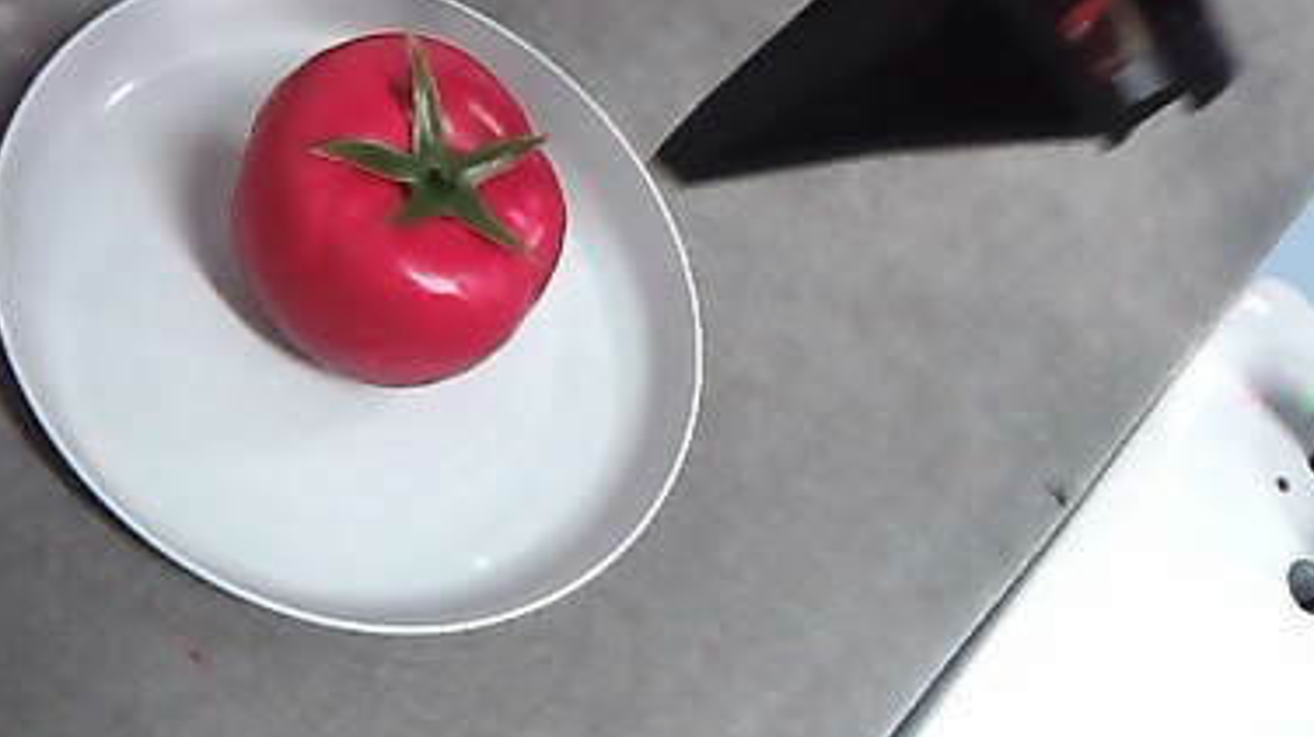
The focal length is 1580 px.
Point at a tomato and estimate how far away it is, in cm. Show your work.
Pixel: (403, 218)
Opposite edges: (275, 91), (512, 328)
Size in the image = √((512 - 275)² + (328 - 91)²) = 335 px
Real size ≈ 7.8 cm
Distance = focal length × real size / size in the image = 1580 × 7.8 / 335 = 36.8 cm
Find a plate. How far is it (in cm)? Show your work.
Pixel: (442, 508)
Opposite edges: (78, 33), (609, 564)
Size in the image = √((609 - 78)² + (564 - 33)²) = 751 px
Real size ≈ 18.8 cm
Distance = focal length × real size / size in the image = 1580 × 18.8 / 751 = 39.6 cm
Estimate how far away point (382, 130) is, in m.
0.37
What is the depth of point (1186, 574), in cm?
52.9
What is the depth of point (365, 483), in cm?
40.6
